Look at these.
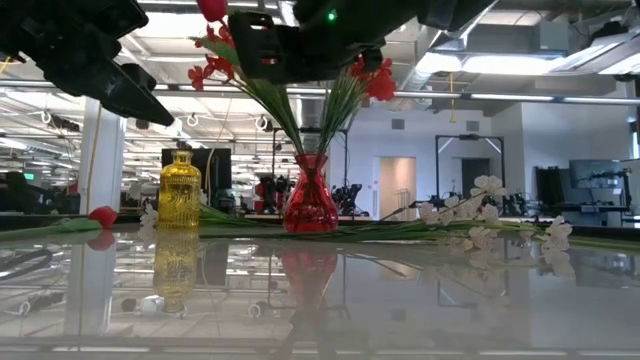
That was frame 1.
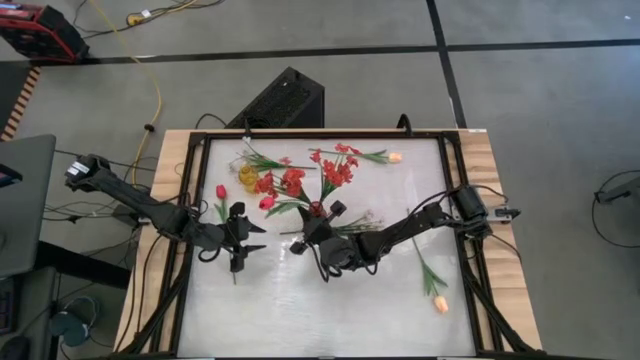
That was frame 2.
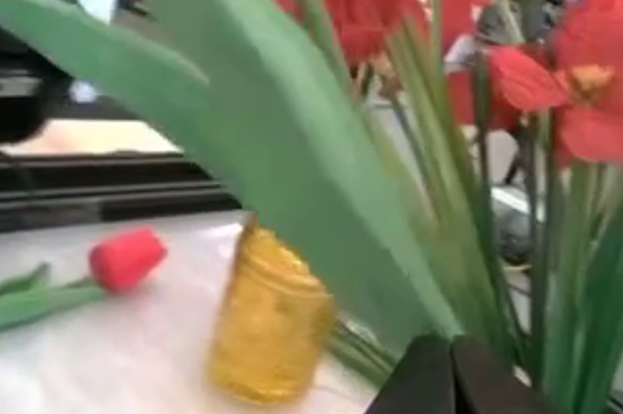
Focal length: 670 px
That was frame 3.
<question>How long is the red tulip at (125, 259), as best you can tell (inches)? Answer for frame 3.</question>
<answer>around 2 in</answer>
